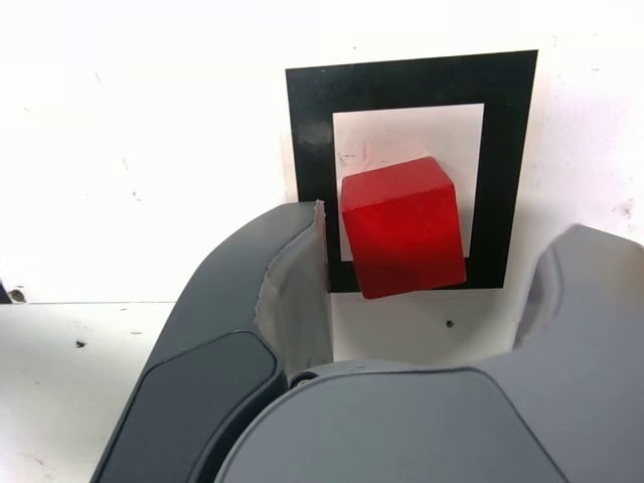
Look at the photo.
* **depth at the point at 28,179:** 19 centimetres
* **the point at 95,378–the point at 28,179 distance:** 13 centimetres
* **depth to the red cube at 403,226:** 14 centimetres
